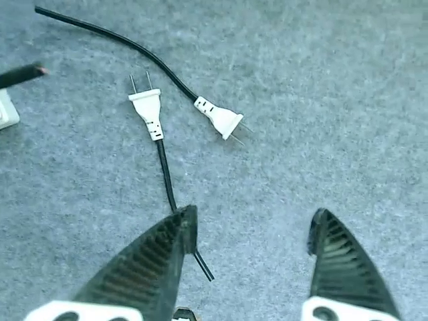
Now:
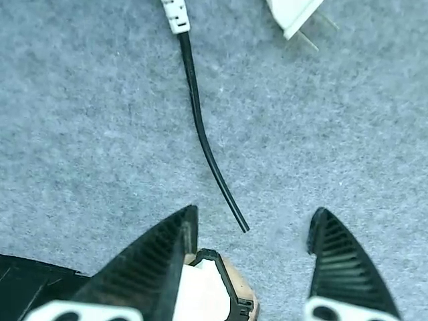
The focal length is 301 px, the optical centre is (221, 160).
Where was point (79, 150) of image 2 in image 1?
[78, 228]
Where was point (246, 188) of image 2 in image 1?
[209, 247]
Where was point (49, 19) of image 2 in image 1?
[69, 136]
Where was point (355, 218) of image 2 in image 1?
[295, 264]
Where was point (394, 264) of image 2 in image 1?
hidden
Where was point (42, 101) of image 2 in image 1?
[55, 192]
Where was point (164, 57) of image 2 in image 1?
[146, 156]
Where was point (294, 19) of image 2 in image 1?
[227, 127]
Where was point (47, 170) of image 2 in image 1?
[49, 247]
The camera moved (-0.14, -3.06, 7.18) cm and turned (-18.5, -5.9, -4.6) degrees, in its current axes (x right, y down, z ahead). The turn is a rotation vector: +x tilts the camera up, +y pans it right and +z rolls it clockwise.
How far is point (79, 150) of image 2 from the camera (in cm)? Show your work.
In image 1: (78, 228)
Lens distortion: small
Without the rotation = (78, 228) rotated by (18.5, 5.9, 4.6) degrees = (115, 119)
Disparity in x = 115 - 79 = 36 px
Pixels from centre = 115 - 221 = -106 px
Depth = (focal length × move right - pixels from centre × move ahead) / disparity = (301 × (-0.14) - (-106) × 7.18) / 36 = (-42.14 - (-761.08)) / 36 = 718.94 / 36 = 20.0 cm
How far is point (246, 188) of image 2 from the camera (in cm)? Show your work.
In image 1: (209, 247)
Lens distortion: small
Without the rotation = (209, 247) rotated by (18.5, 5.9, 4.6) degrees = (237, 148)
Disparity in y = 148 - 188 = -40 px
Pixels from centre = 148 - 160 = -12 px
Depth = (focal length × move down - pixels from centre × move ahead) / disparity = (301 × (-3.06) - (-12) × 7.18) / (-40) = (-921.06 - (-86.16)) / (-40) = -834.9 / (-40) = 20.9 cm
